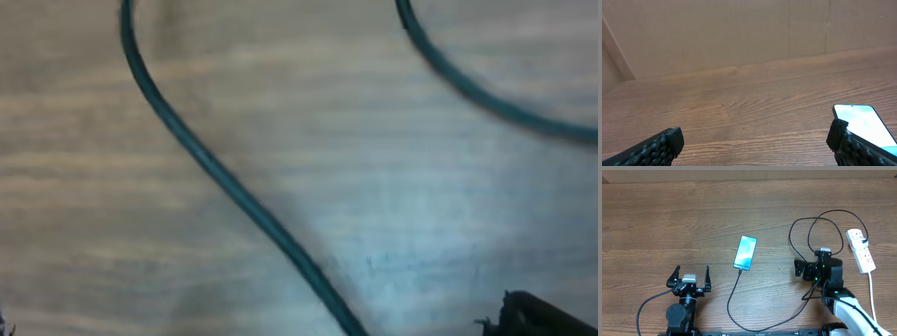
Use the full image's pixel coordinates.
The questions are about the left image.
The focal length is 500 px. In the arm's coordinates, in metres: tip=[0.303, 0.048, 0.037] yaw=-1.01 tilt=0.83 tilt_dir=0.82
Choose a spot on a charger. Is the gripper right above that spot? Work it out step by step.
Charger: pixel (230, 191)
Where the gripper would land: (308, 318)
Gap right in the picture ≈ -0.023 m
Gap up in the picture ≈ 0.038 m
Picture right, in the arm's axes = (cos(yaw), sin(yaw)) = (cos(-1.01), sin(-1.01)) = (0.532, -0.847)
Picture up, in the arm's axes = (-sin(yaw), cos(yaw)) = (0.847, 0.532)
Move = gap right × picture right + gap up × picture up = -0.023 × (0.532, -0.847) + 0.038 × (0.847, 0.532) = (0.020, 0.040) m
Target = tip + move = (0.303, 0.048) + (0.020, 0.040) = (0.323, 0.088) m
Length of the move = √(0.020² + 0.040²) = 0.045 m
Lined up (within 0.02 m)? 0.045 ≥ 0.02, so no
